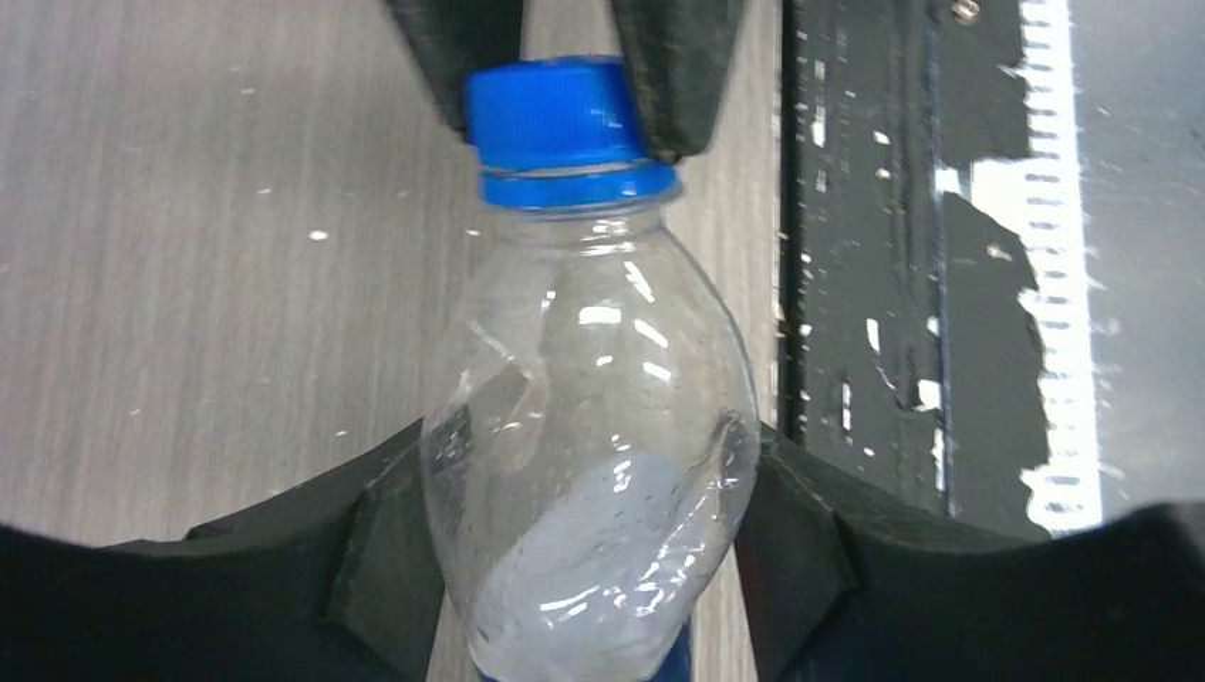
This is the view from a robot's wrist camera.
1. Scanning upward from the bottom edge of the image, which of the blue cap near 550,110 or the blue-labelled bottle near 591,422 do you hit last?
the blue cap
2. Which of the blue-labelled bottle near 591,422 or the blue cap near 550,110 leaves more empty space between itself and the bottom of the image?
the blue cap
